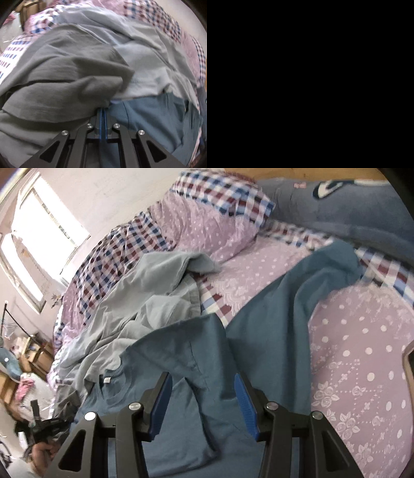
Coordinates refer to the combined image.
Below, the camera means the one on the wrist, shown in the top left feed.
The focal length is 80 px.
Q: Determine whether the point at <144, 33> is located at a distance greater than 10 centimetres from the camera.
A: yep
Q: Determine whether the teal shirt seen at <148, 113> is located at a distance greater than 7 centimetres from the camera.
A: yep
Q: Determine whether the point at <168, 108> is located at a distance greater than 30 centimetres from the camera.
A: nope
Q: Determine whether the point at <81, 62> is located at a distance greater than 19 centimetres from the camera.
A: nope
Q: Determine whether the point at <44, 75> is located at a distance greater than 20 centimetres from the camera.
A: nope
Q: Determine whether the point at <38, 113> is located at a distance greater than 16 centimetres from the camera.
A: nope
